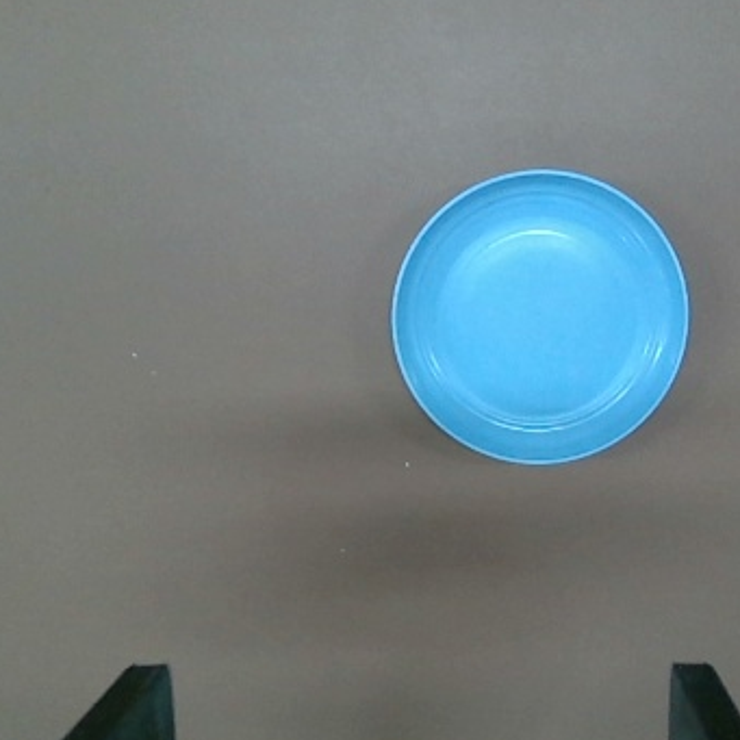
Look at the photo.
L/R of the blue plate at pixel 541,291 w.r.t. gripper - Right.
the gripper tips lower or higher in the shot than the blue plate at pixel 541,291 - Lower.
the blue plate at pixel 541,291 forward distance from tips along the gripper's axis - 42 cm.
